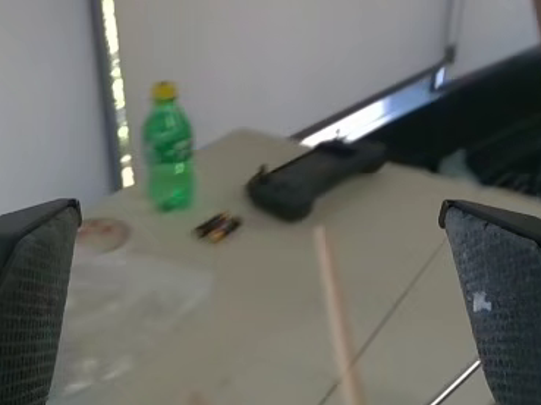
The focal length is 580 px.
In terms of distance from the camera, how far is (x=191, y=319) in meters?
0.533

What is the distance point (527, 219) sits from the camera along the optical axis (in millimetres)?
91

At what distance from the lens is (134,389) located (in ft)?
1.492

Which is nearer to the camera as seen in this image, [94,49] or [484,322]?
[484,322]

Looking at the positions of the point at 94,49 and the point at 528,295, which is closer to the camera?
the point at 528,295

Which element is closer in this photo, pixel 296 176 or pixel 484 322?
pixel 484 322

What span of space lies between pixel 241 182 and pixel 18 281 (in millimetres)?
714

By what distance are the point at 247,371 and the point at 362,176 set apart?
16.58 inches

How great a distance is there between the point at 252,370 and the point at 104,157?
1.900 feet

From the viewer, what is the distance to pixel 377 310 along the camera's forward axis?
54.5 centimetres

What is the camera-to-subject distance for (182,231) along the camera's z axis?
0.680 meters

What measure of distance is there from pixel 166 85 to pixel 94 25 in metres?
0.244

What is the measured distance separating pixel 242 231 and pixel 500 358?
59.6 cm

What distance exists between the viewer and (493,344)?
0.311 ft

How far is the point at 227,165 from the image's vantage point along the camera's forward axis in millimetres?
831

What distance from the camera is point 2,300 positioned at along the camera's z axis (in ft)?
0.222

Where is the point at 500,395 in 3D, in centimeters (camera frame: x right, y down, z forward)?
(3.5, 3.0, 9.4)

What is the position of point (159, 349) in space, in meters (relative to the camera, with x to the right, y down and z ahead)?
(-0.096, 0.127, 0.495)

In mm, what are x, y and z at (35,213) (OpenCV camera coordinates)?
(-37, 2, 88)

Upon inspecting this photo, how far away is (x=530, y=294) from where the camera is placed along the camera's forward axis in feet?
0.271

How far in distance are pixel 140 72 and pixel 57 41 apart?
6.66 inches
